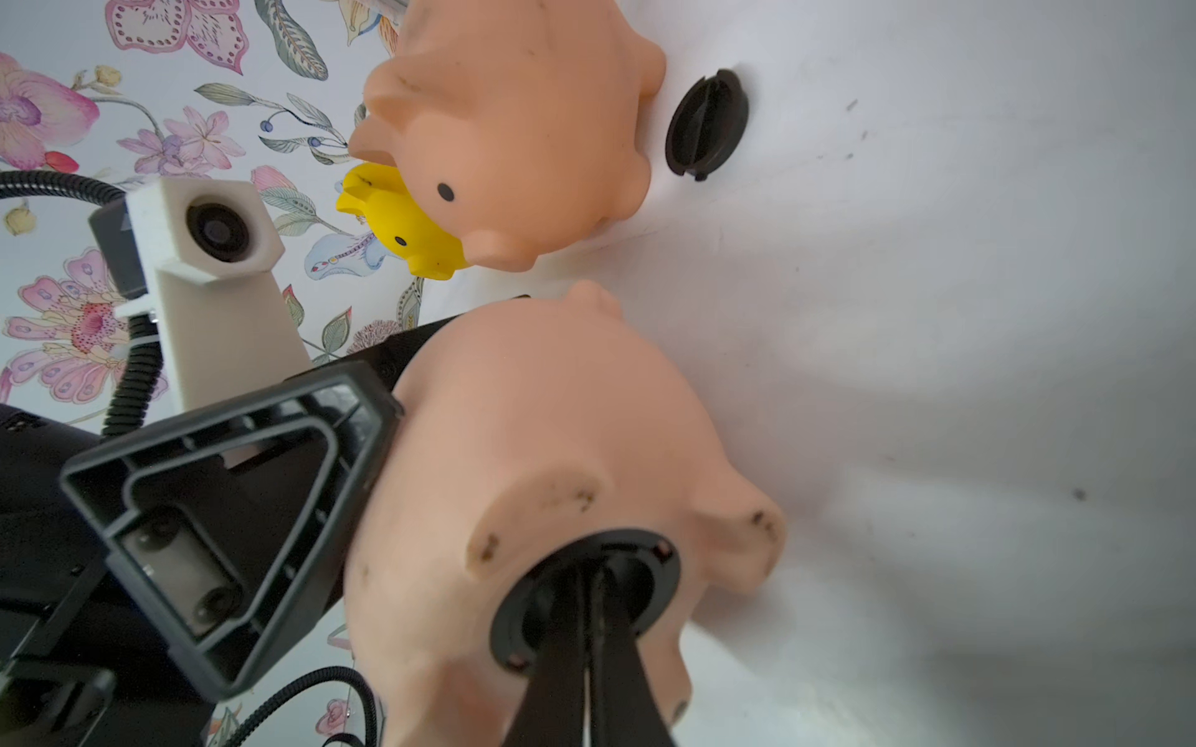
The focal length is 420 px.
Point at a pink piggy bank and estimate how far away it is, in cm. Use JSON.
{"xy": [504, 97], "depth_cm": 13.6}
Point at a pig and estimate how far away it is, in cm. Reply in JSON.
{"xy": [537, 375], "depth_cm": 8.7}
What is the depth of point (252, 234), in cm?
14.8
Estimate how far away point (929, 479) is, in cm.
9.1
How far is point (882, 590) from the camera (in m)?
0.095
